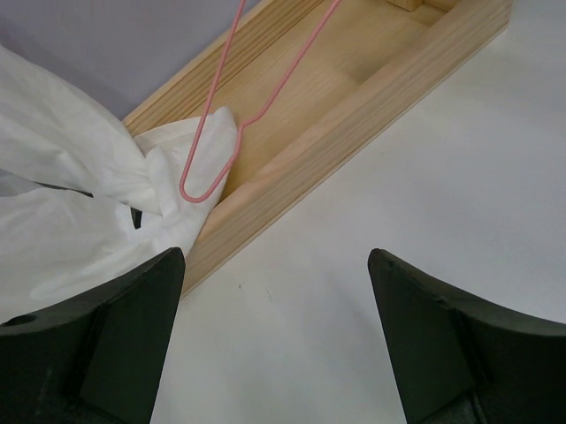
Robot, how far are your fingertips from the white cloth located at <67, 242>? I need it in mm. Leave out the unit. 217
